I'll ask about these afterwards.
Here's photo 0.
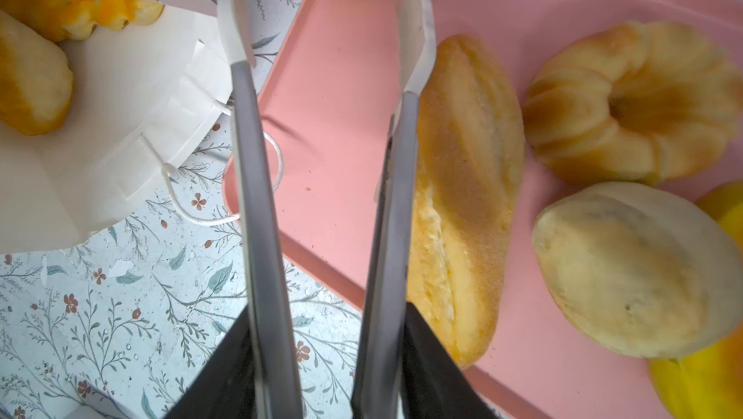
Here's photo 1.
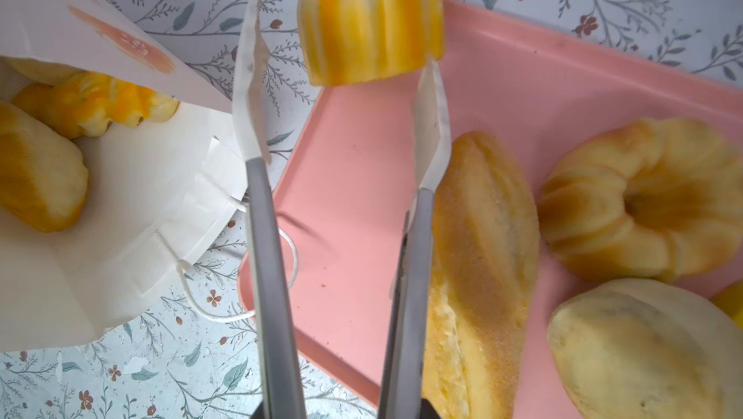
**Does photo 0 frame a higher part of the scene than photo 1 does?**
no

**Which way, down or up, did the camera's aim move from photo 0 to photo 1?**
up

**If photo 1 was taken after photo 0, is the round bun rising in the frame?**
no

